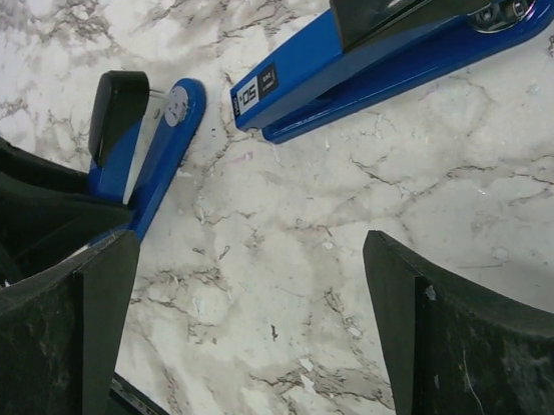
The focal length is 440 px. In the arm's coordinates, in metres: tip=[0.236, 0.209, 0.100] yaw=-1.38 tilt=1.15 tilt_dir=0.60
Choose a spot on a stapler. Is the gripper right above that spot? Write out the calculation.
Stapler: at (447, 2)
Where the gripper would land: (374, 238)
Gap right in the picture ~ 0.059 m
Gap up in the picture ~ 0.078 m
Picture right, in the arm's axes = (cos(yaw), sin(yaw)) = (cos(-1.38), sin(-1.38)) = (0.190, -0.982)
Picture up, in the arm's axes = (-sin(yaw), cos(yaw)) = (0.982, 0.190)
Move = gap right * picture right + gap up * picture up = 0.059 * (0.190, -0.982) + 0.078 * (0.982, 0.190) = (0.088, -0.043) m
Goal = tip + move = (0.236, 0.209) + (0.088, -0.043) = (0.324, 0.166) m
Length of the move = sqrt(0.088**2 + (-0.043)**2) = 0.098 m
Lined up (within 0.02 m)? 0.098 >= 0.02, so no
